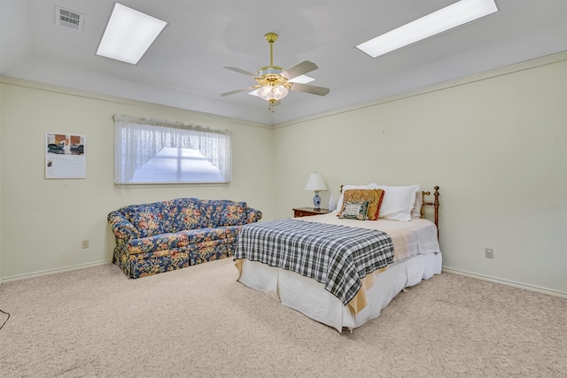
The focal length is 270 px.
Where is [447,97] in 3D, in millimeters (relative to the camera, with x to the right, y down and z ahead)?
(2157, -1198, 3523)

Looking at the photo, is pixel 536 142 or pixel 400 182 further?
pixel 400 182

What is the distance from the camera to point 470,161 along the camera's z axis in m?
3.34

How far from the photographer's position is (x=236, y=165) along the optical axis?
5.53m

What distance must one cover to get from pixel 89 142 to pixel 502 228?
18.0 ft

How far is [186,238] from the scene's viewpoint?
3.79 m

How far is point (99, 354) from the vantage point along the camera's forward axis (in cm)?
186

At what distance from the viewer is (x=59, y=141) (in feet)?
11.8

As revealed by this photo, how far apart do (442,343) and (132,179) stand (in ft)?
14.4

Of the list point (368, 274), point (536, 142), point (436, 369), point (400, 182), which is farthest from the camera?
point (400, 182)

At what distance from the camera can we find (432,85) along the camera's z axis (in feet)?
11.9

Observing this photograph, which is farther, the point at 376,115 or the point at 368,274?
the point at 376,115

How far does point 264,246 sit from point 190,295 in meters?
0.96

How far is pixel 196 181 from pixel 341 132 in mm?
2777

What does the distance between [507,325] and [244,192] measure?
4.46 meters

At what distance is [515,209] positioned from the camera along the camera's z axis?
9.90ft

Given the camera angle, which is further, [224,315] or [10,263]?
[10,263]

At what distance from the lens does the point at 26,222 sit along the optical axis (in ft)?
11.2

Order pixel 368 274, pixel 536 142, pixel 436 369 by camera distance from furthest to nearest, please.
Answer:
pixel 536 142 > pixel 368 274 > pixel 436 369

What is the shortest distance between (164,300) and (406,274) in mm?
2524

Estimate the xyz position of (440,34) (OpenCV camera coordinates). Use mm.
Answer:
(1691, -1658, 2887)

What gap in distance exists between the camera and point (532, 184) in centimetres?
291

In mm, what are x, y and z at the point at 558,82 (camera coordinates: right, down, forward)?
(2848, -1101, 2779)
